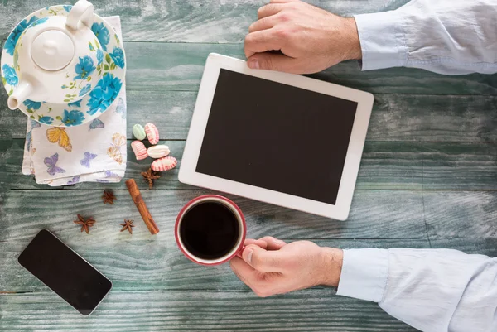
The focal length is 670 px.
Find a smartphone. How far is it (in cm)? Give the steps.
Position in the image: (65, 272)
Edges: (29, 243), (101, 300)
Span in the image = sqrt((101 - 29)**2 + (300 - 243)**2) = 92 px
Real span ~ 13.1 cm
Depth = focal length * real span / span in the image = 670 * 13.1 / 92 = 95.4 cm
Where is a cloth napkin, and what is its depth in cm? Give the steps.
Position in the image: (80, 145)
Edges: (37, 181), (125, 105)
Span in the image = sqrt((125 - 37)**2 + (181 - 105)**2) = 116 px
Real span ~ 16.2 cm
Depth = focal length * real span / span in the image = 670 * 16.2 / 116 = 93.6 cm
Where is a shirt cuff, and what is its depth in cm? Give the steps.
Position in the image: (382, 40)
Edges: (378, 12), (385, 67)
Span in the image = sqrt((385 - 378)**2 + (67 - 12)**2) = 55 px
Real span ~ 7.7 cm
Depth = focal length * real span / span in the image = 670 * 7.7 / 55 = 93.8 cm
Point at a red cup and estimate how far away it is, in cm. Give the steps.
Position in the image: (235, 213)
Edges: (178, 214), (243, 242)
Span in the image = sqrt((243 - 178)**2 + (242 - 214)**2) = 71 px
Real span ~ 9.1 cm
Depth = focal length * real span / span in the image = 670 * 9.1 / 71 = 85.9 cm
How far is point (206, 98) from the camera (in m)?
0.949
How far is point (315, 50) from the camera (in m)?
0.919
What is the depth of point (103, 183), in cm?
96.3
